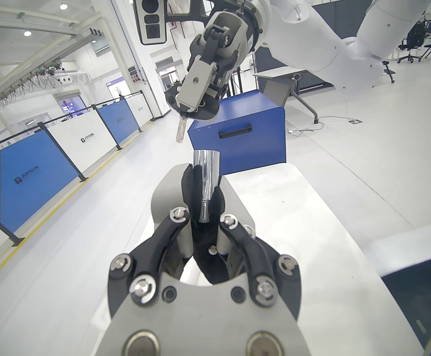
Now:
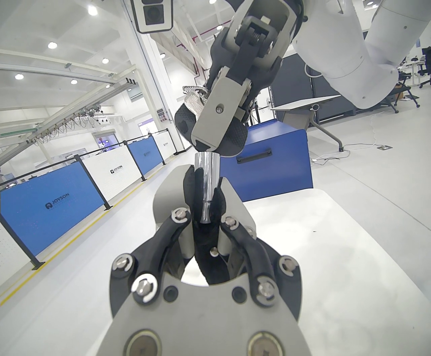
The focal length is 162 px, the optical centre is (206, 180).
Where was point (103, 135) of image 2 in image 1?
[66, 97]
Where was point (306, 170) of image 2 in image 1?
[281, 146]
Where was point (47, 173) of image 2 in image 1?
[10, 145]
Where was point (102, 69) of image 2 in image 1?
[61, 18]
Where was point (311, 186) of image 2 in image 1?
[284, 160]
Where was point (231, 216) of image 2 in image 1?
moved
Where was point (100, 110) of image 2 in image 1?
[61, 68]
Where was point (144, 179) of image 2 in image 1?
[119, 148]
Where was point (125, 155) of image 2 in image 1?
[95, 121]
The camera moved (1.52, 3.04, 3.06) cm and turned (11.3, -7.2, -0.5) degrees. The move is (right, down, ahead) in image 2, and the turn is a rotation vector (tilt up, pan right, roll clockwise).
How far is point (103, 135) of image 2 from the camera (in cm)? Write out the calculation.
Same point in image 1: (66, 97)
Lens distortion: too large to triangulate
Depth ≈ 614.9 cm
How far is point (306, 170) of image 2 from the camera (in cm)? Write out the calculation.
Same point in image 1: (281, 146)
Lens distortion: small
Without the rotation = (281, 146) rotated by (-11.3, 7.2, 0.5) degrees = (306, 178)
Parallax in y = 178 − 170 = 8 px, too small to triangulate
Depth ≈ 64.1 cm
